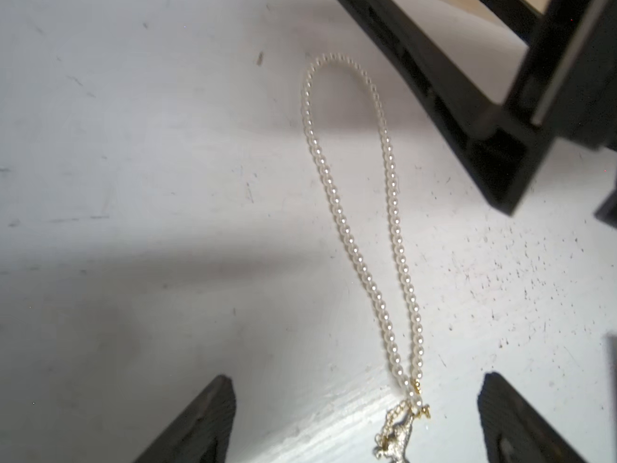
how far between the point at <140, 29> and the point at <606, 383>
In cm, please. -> It comes to 37.2 cm.
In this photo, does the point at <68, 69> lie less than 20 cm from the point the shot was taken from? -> Yes
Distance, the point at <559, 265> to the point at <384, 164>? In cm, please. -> About 16.9 cm.
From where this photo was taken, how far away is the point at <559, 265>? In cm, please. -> I'd say 22.5 cm.
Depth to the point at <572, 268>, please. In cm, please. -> Maybe 23.0 cm.
